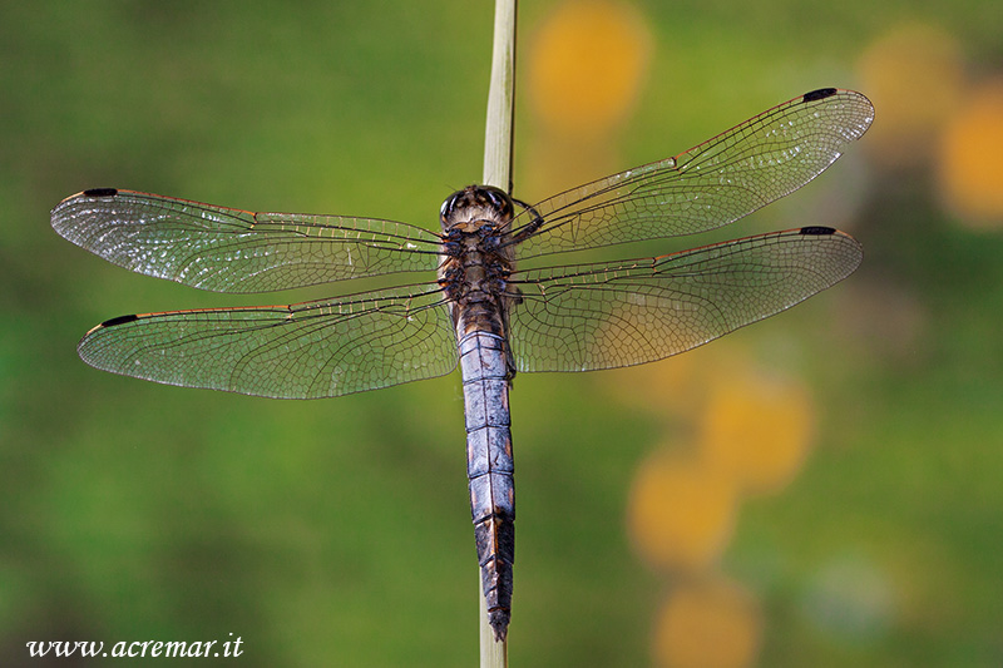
[INFO] the dragonfly actual length: 7.8 cm
[INFO] the dragonfly camera distance: 8.8 cm
